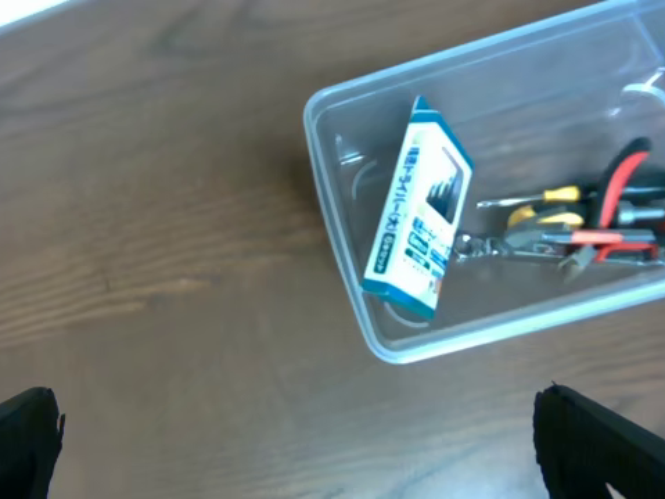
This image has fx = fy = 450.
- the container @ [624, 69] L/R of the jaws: right
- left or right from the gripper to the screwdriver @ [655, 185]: right
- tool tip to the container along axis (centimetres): 32.7
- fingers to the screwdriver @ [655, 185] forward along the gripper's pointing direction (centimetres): 24.7
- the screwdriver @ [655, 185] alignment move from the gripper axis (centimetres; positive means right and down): [25.5, 3.0]
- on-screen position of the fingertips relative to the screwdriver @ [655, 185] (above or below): below
